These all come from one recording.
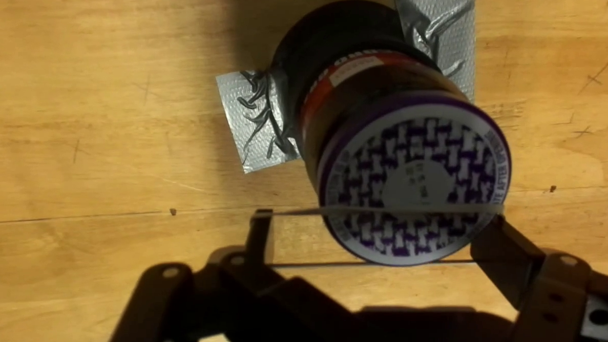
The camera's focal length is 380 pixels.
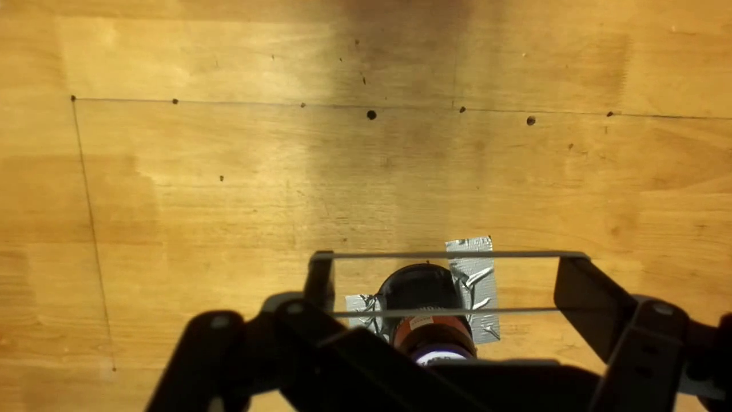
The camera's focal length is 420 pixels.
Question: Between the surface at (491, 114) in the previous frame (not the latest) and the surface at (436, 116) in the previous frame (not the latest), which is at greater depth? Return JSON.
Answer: {"estimate": "surface at (491, 114) in the previous frame (not the latest)"}

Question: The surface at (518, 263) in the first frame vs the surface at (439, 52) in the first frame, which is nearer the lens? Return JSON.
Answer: {"estimate": "surface at (518, 263) in the first frame"}

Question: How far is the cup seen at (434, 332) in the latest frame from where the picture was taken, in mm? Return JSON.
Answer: {"estimate_mm": 344}

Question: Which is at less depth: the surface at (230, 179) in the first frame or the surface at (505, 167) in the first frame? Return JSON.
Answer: {"estimate": "surface at (505, 167) in the first frame"}

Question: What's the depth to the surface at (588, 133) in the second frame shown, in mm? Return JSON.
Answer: {"estimate_mm": 420}

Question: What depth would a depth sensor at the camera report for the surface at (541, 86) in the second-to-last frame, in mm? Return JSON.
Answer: {"estimate_mm": 253}

